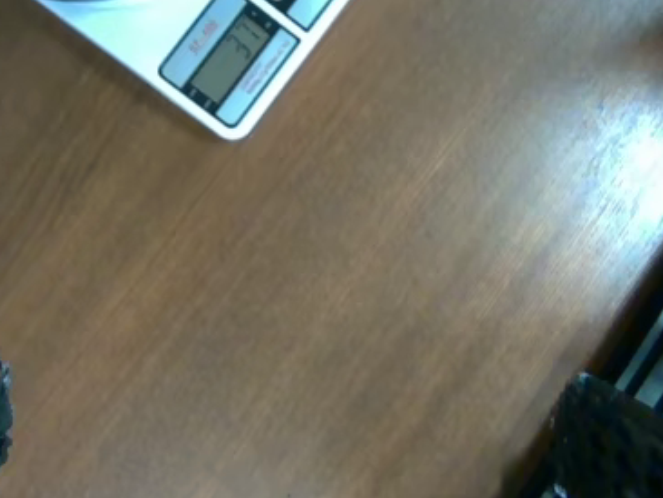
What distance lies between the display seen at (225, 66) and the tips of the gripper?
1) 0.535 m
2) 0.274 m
2) 0.274 m
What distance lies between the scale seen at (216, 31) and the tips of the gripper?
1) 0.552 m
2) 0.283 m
2) 0.283 m
